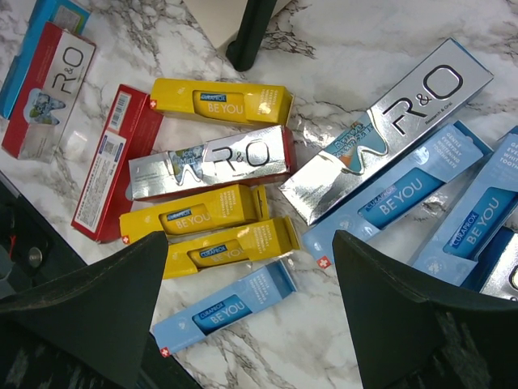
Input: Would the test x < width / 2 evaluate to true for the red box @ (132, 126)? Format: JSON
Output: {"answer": "yes"}
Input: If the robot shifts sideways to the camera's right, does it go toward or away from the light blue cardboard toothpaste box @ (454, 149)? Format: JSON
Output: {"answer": "toward"}
